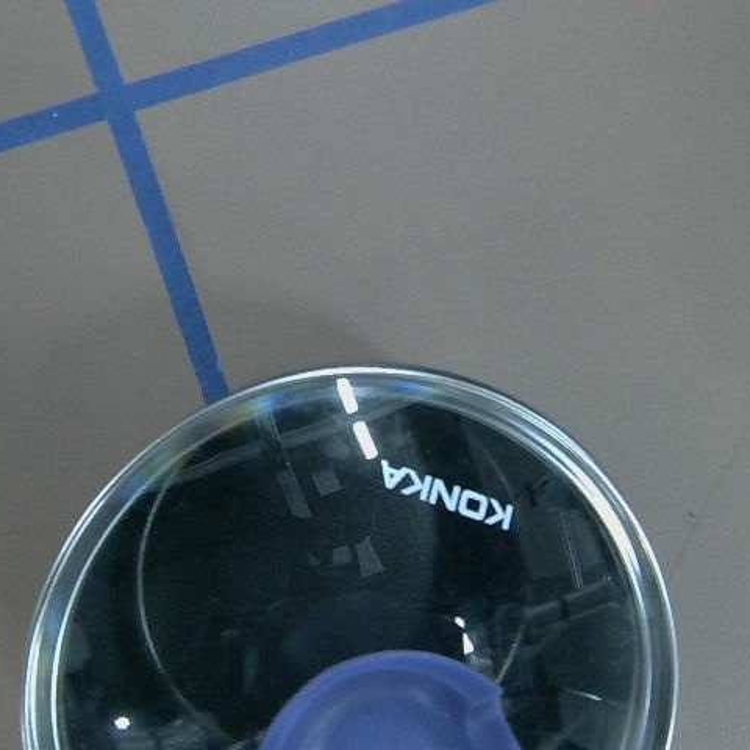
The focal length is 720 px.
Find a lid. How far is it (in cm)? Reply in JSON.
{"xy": [282, 592], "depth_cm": 23.1}
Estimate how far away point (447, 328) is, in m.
0.281
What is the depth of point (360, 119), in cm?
27.3
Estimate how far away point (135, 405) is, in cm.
27.1
